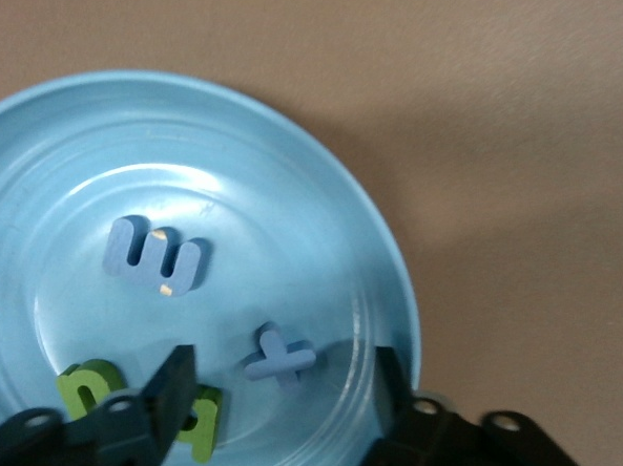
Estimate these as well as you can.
my fingertips and the blue plate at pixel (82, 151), less than 7 centimeters apart? Write 1 for yes and 0 for no. -> 0
